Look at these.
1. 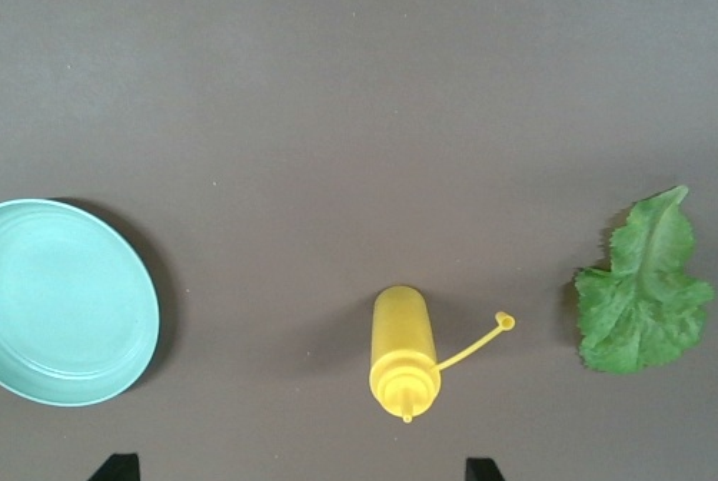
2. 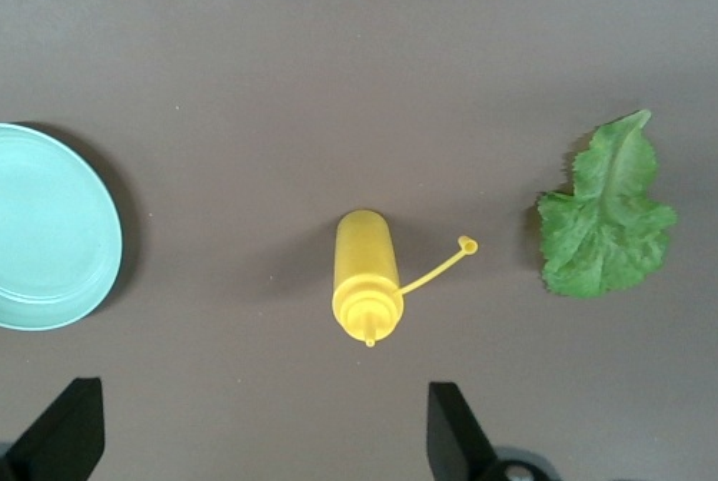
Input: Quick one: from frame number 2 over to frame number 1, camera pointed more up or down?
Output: up
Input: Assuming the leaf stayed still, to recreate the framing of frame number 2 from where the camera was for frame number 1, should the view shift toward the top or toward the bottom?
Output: toward the bottom
